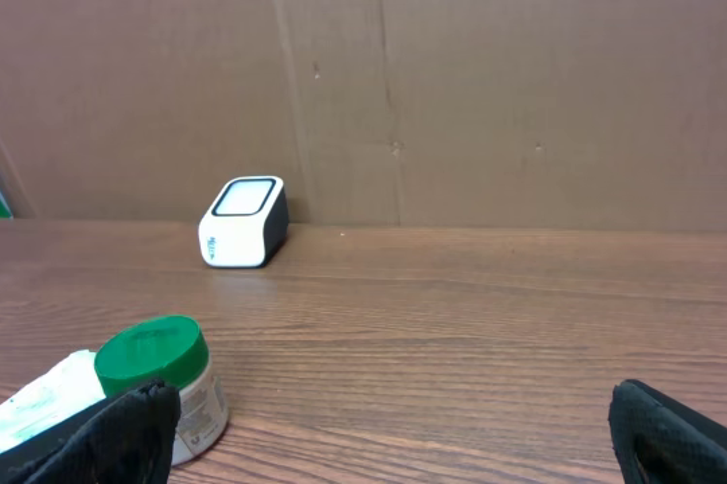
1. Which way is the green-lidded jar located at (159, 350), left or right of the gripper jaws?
left
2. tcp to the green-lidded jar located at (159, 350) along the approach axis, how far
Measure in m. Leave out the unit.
0.157
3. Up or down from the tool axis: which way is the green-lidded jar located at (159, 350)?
down
